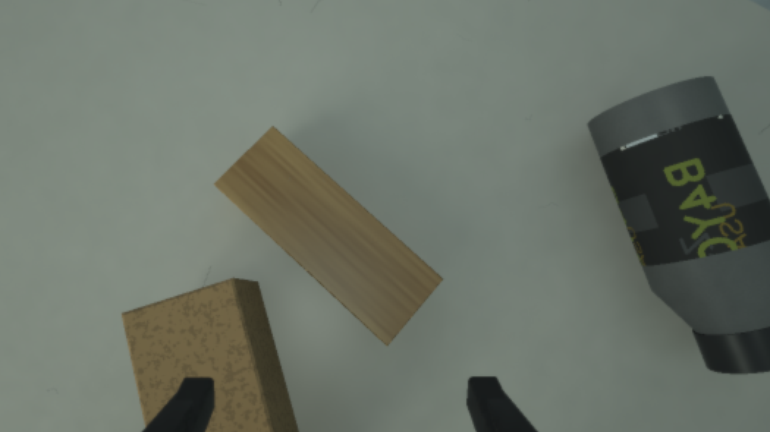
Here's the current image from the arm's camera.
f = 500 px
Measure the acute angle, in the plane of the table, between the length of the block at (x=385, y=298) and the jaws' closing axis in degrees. 42°
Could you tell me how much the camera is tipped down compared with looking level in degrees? 79°
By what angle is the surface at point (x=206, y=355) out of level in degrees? 0°
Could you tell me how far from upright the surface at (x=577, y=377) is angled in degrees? 90°
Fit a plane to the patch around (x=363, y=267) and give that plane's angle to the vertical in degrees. 90°
